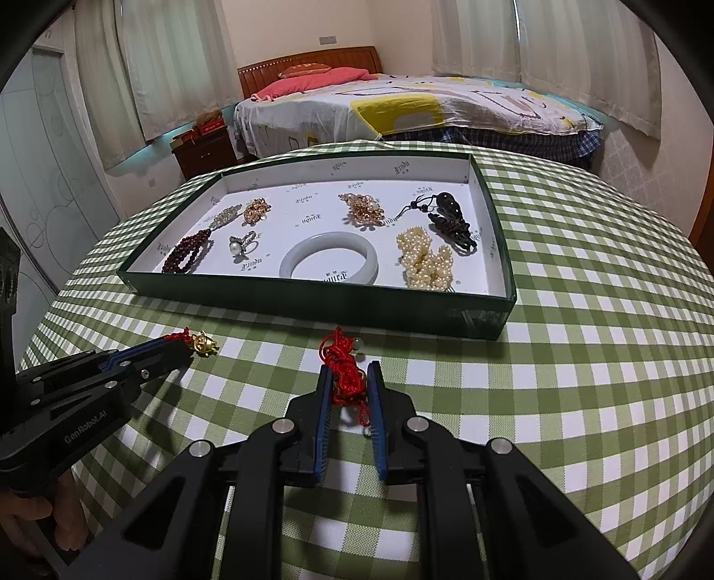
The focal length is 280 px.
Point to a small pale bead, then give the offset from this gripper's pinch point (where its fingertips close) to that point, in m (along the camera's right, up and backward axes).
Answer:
(359,344), offset (0.005, 0.016, -0.021)

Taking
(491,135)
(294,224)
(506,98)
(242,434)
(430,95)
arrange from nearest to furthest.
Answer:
(242,434)
(294,224)
(430,95)
(491,135)
(506,98)

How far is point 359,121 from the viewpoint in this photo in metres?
0.44

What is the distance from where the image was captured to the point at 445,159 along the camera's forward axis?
0.812 feet

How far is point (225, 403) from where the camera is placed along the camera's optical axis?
0.14 m

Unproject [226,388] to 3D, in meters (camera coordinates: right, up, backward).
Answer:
(-0.071, -0.048, -0.143)

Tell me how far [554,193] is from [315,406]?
0.34 metres

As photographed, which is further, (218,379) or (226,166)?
(226,166)

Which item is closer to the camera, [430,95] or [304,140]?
[430,95]

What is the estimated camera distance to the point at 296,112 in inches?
25.73

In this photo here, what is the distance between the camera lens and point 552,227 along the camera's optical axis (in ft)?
0.65

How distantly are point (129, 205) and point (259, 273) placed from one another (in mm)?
2675

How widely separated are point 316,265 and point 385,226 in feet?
0.22

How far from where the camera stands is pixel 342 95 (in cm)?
56.5

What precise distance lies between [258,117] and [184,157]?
890 millimetres

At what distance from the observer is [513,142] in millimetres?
605

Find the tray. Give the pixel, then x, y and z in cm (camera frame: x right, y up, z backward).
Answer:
(313, 295), at (-1.9, 0.6, -14.4)

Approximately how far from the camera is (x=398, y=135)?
486mm

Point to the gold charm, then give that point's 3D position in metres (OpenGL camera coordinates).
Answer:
(204, 344), at (-0.094, -0.025, -0.160)

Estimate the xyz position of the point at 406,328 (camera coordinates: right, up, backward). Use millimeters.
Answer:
(32, -12, -149)
